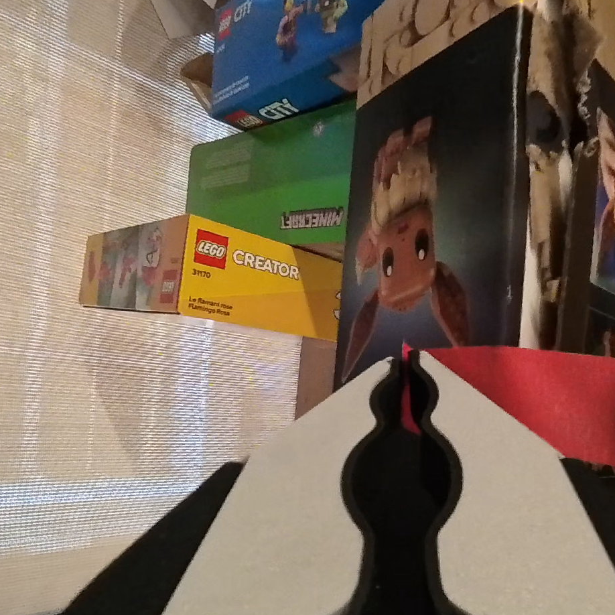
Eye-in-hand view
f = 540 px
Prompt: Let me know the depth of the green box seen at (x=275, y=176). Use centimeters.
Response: Roughly 42.4 cm from the viewpoint.

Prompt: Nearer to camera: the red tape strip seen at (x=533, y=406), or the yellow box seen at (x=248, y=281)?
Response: The red tape strip, it seems.

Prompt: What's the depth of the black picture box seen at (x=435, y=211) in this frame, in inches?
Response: 6.2 in, roughly.

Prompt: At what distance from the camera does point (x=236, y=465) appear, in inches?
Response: Looks like 3.8 in.

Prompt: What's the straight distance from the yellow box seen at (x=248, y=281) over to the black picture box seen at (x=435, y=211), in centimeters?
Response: About 23.2 cm apart.

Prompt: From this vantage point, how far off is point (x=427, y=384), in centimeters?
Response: Its depth is about 11.4 cm.

